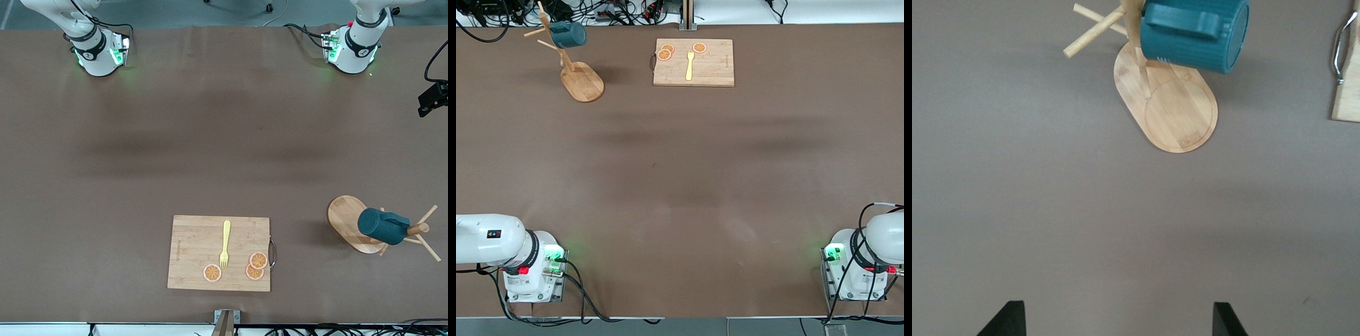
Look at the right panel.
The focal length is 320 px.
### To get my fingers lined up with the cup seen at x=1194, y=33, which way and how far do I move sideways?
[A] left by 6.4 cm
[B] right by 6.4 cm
B

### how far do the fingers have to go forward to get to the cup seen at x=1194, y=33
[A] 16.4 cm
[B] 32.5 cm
A

